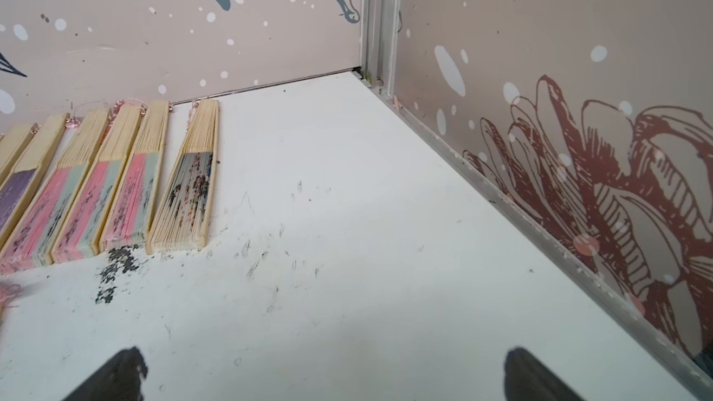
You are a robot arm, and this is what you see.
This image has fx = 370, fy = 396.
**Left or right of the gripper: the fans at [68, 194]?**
left

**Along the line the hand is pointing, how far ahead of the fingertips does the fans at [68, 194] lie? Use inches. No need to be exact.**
8 inches

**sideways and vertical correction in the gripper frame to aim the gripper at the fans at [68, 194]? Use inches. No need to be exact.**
8 inches left, 3 inches down

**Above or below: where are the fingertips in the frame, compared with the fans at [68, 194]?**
below

